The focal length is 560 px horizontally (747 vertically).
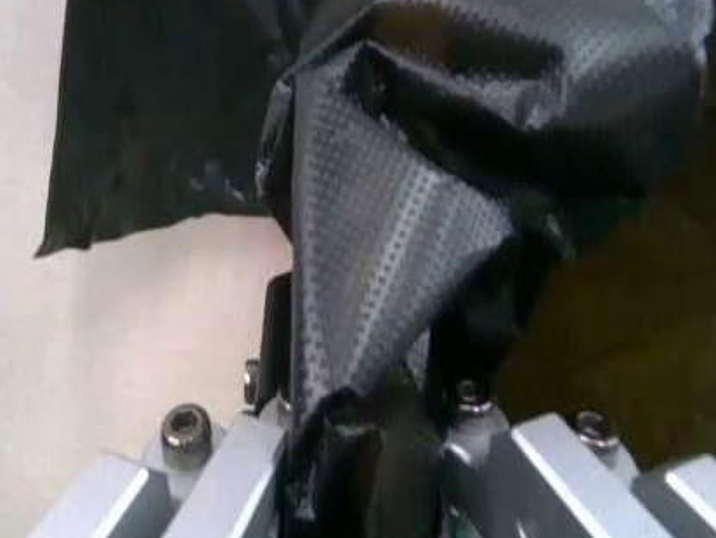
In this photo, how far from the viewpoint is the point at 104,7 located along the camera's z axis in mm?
212

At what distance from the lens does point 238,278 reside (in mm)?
362

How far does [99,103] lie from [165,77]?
3.2 centimetres

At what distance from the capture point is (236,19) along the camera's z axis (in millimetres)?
263

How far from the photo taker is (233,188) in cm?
30.7

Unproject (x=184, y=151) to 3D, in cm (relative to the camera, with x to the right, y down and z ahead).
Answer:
(-8.7, -4.4, 27.4)

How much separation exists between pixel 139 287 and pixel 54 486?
136 mm

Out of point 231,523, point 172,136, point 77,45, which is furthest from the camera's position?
point 172,136

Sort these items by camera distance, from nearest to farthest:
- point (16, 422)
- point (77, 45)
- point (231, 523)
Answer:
point (231, 523), point (77, 45), point (16, 422)

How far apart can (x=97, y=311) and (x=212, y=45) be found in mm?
157

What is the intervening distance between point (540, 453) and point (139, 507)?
0.056 metres

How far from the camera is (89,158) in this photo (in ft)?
0.774

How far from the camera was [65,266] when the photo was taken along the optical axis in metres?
0.319

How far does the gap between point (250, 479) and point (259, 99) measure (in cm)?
24.1

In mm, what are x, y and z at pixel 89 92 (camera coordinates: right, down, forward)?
(-112, -55, 223)

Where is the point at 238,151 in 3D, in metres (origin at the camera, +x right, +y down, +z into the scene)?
(-0.065, -0.048, 0.300)

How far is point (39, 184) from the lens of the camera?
294mm

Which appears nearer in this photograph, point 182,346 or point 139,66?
point 139,66

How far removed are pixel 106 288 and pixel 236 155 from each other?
11.0cm

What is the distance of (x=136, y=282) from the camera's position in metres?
0.338

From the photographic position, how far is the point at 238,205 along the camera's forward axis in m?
0.314

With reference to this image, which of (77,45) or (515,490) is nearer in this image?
(515,490)
